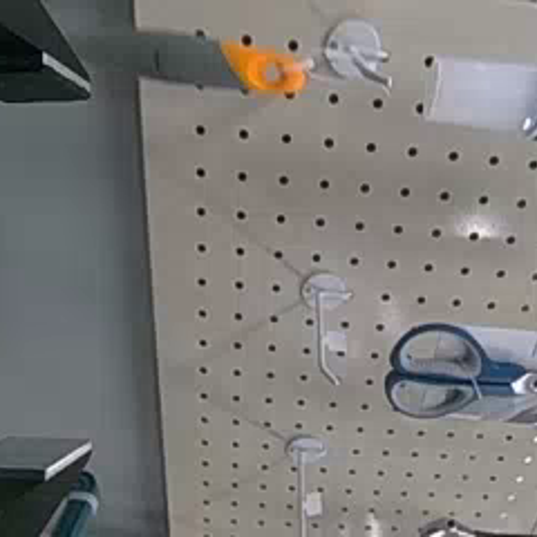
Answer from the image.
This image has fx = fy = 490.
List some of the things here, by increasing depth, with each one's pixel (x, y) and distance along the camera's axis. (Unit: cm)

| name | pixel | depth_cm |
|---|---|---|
| white pegboard hook | [352, 50] | 29.8 |
| white pegboard hook | [325, 291] | 38.0 |
| white pegboard hook | [305, 450] | 46.5 |

